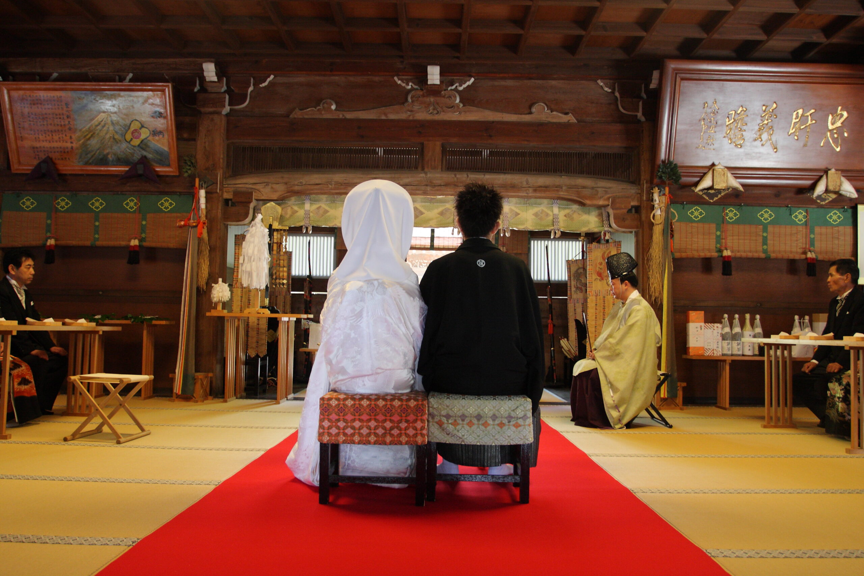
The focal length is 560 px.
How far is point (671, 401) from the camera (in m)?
5.836
